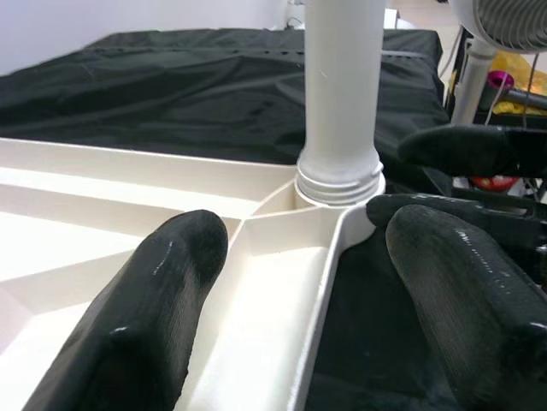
When the spot at pixel column 337, row 169 and the spot at pixel column 197, row 50 are compared by camera distance, the farther is the spot at pixel column 197, row 50.
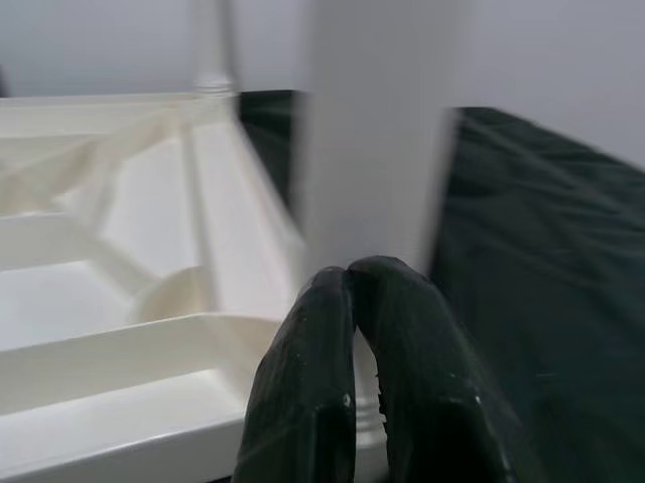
When the spot at pixel column 214, row 316 and the spot at pixel column 316, row 333 are compared by camera distance, the farther is the spot at pixel column 214, row 316.
